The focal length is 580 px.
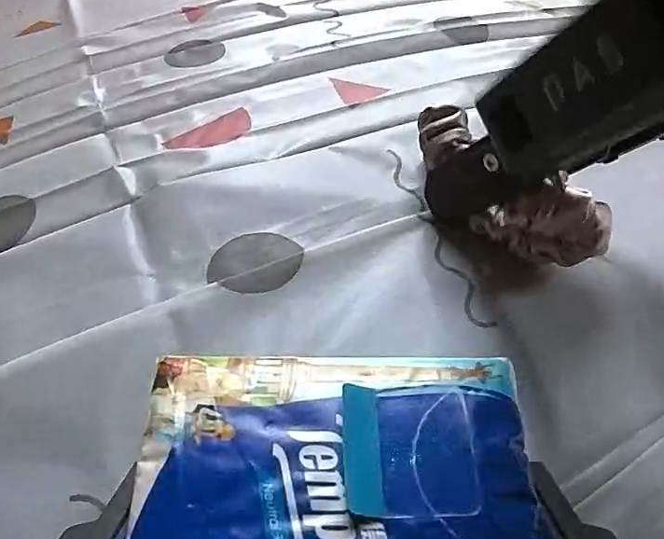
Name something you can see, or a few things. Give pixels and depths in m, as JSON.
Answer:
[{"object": "scrunchie", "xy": [537, 224], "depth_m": 0.157}, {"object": "patterned tablecloth", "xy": [127, 186], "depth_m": 0.193}, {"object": "blue Tempo tissue pack", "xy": [341, 485], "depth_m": 0.087}]

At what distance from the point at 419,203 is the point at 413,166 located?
0.021 m

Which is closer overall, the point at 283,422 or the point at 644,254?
the point at 283,422

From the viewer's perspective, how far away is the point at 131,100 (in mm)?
236

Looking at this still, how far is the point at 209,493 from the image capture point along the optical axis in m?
0.086

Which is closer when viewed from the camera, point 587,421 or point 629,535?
point 629,535

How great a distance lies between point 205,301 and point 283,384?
6.0cm

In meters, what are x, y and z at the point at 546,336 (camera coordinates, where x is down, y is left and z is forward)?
(0.017, -0.058, 0.147)

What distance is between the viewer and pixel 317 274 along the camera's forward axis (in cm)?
16.3

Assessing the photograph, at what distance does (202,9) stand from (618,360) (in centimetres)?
29.0

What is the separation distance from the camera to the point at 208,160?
0.665 ft

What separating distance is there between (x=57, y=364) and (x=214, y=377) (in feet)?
0.208

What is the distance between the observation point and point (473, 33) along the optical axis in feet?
0.927

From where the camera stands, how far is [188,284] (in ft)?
0.527

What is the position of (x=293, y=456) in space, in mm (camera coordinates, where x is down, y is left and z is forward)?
(31, 6, 91)

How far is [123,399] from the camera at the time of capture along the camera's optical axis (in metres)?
0.134

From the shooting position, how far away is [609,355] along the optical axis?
0.464ft

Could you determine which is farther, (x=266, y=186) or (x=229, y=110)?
(x=229, y=110)
